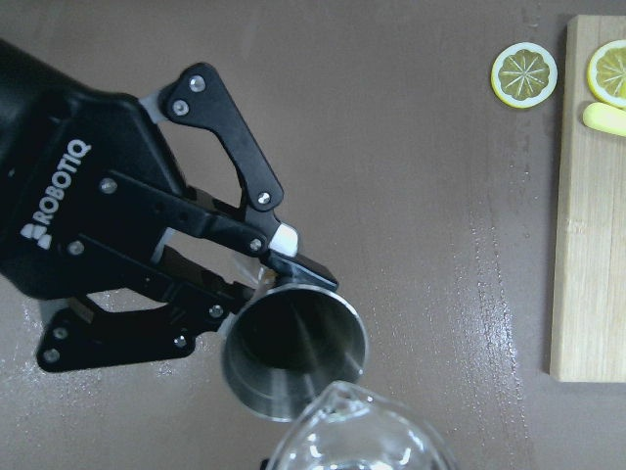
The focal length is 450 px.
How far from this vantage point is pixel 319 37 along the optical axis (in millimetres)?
410

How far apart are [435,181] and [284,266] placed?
10.43 inches

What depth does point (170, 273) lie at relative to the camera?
0.18 metres

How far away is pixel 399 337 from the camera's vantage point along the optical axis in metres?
0.43

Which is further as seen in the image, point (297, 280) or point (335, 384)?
point (297, 280)

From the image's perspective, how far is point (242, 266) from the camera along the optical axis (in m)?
0.41

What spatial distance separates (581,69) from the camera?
15.59 inches

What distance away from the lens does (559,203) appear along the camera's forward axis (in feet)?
1.36

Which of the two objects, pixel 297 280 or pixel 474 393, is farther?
pixel 474 393

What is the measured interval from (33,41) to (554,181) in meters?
0.49

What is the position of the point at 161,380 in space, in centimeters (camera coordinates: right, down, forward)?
(-14.4, 13.9, 42.9)

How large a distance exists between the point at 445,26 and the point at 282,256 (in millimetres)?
321

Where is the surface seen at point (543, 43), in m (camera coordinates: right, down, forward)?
(0.209, -0.173, 0.411)

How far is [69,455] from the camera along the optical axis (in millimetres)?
432

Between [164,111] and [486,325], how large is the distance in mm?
368

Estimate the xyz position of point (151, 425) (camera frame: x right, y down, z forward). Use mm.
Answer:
(-156, 183, 431)

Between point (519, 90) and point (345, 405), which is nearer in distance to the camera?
point (345, 405)

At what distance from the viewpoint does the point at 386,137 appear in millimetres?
416

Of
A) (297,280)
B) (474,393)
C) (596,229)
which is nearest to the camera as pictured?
(297,280)

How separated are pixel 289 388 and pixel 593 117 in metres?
0.37

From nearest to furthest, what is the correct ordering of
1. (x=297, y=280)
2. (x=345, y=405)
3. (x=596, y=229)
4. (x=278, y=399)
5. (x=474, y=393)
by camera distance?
(x=345, y=405) → (x=278, y=399) → (x=297, y=280) → (x=596, y=229) → (x=474, y=393)

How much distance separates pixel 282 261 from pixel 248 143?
0.05 meters

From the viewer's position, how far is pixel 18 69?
0.14 m
